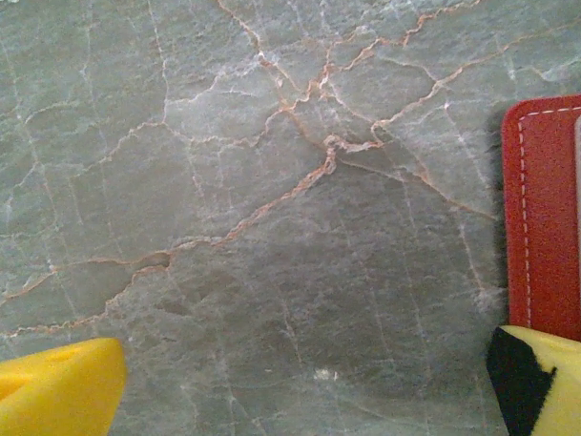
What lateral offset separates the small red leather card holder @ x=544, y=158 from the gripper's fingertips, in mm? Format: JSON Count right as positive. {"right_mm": 55}
